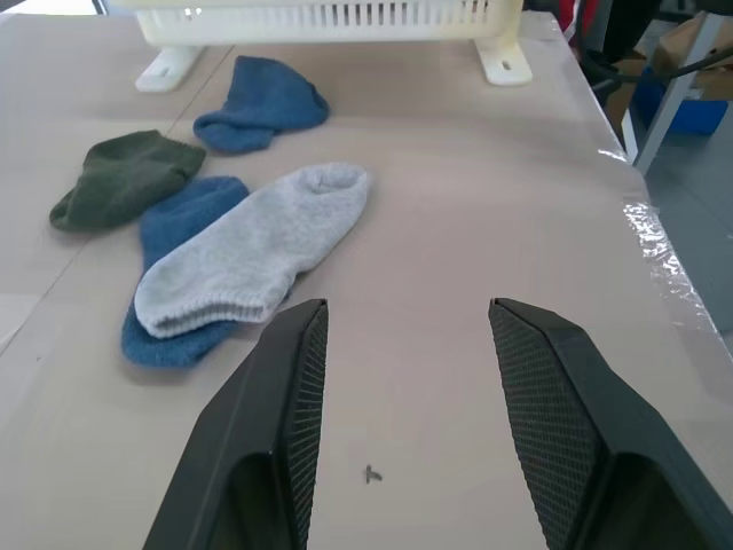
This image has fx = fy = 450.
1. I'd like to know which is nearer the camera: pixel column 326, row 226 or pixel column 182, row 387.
pixel column 182, row 387
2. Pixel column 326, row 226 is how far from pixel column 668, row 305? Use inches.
8.1
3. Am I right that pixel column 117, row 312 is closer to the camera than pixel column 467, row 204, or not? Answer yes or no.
yes
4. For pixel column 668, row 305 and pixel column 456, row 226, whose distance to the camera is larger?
pixel column 456, row 226
